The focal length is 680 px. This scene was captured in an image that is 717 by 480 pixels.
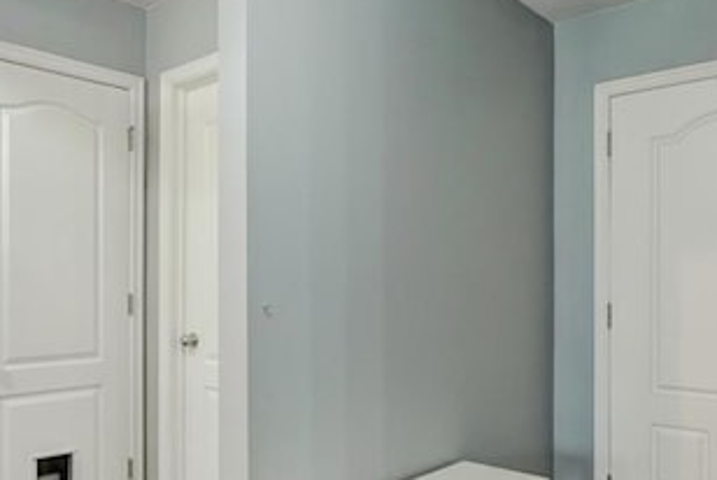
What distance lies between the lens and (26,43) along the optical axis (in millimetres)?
2736

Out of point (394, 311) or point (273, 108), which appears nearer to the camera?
point (273, 108)

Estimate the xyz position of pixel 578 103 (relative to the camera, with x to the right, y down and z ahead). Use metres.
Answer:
(1.05, -0.65, 3.48)

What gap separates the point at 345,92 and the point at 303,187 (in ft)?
1.26

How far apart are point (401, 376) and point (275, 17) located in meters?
1.28

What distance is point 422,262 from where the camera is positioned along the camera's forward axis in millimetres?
2588

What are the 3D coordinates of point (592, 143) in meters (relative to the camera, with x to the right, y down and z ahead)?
(1.10, -0.45, 3.42)

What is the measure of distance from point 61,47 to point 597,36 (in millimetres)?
2464

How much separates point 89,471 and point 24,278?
2.98ft

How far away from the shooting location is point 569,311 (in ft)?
11.3

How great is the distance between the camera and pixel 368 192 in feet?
7.71

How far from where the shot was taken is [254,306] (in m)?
1.93

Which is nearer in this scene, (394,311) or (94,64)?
(394,311)

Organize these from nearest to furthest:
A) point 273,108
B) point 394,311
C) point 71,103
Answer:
point 273,108, point 394,311, point 71,103

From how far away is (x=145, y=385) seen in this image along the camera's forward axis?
310 cm

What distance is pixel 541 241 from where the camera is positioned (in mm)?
3385

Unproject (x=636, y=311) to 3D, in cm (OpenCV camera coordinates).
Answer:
(126, 33, 325)

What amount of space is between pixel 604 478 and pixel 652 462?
0.24 metres

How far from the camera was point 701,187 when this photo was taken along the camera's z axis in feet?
10.2

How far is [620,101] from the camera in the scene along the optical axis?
132 inches

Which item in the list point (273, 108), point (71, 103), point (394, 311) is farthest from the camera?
point (71, 103)

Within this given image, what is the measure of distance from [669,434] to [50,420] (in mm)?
2712

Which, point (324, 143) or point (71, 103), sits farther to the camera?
point (71, 103)
